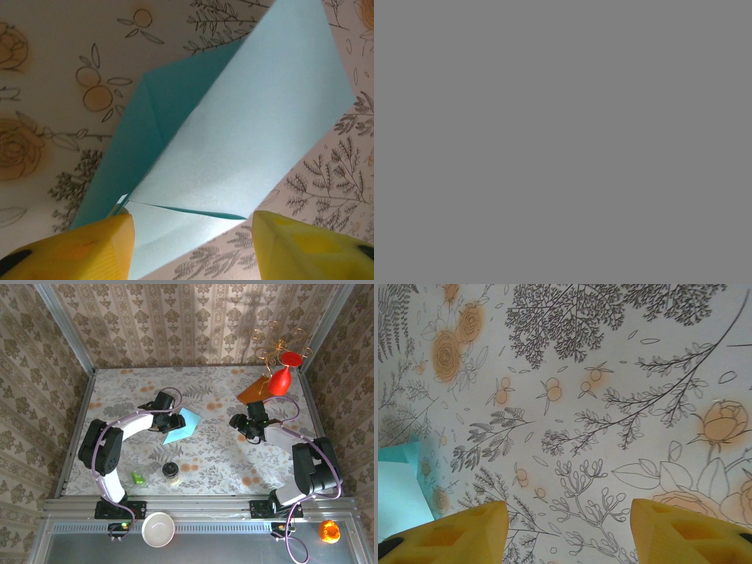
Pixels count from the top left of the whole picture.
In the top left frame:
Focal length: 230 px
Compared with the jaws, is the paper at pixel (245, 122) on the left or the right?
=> Right!
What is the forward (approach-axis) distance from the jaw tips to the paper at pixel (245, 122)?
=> Close to 0.050 metres.
